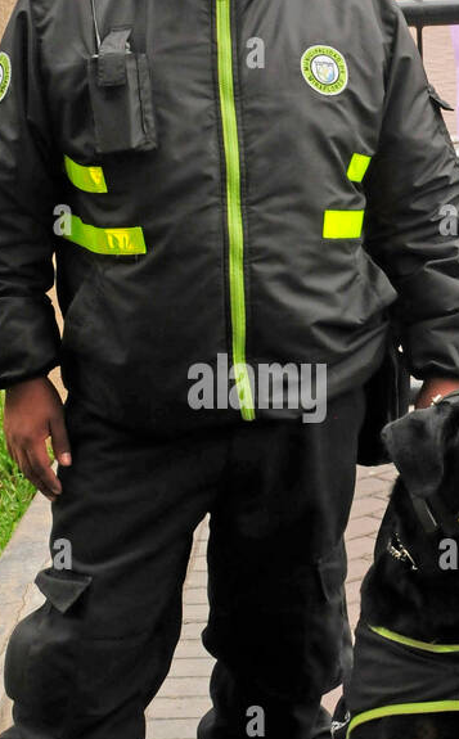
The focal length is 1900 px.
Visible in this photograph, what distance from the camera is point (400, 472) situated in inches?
118

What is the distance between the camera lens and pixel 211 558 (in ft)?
11.4

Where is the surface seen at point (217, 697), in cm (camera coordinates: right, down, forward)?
(-2, 64, 367)

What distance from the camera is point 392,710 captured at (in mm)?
3044

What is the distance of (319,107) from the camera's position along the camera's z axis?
3183 millimetres

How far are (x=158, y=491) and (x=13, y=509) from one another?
2570 millimetres

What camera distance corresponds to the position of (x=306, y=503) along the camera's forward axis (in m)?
3.31

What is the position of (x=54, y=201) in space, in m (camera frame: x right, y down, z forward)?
(-0.30, -0.29, 3.32)

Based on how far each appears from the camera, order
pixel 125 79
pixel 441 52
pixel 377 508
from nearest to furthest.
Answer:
pixel 125 79 → pixel 377 508 → pixel 441 52

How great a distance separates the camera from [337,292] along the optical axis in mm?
3232

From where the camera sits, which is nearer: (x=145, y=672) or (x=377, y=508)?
(x=145, y=672)

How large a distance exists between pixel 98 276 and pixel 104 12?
1.45 ft

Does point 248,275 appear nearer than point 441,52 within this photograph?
Yes

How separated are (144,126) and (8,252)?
14.2 inches

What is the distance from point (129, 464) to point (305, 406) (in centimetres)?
33

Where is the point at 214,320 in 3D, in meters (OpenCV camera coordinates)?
(-0.03, -0.08, 3.16)

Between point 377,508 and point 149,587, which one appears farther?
point 377,508

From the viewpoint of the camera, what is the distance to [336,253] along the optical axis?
10.6ft

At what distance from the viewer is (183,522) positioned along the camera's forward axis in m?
3.34

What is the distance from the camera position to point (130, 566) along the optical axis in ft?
10.9

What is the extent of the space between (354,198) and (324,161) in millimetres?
104

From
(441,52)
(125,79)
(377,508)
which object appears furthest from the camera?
(441,52)

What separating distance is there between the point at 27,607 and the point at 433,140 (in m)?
2.11
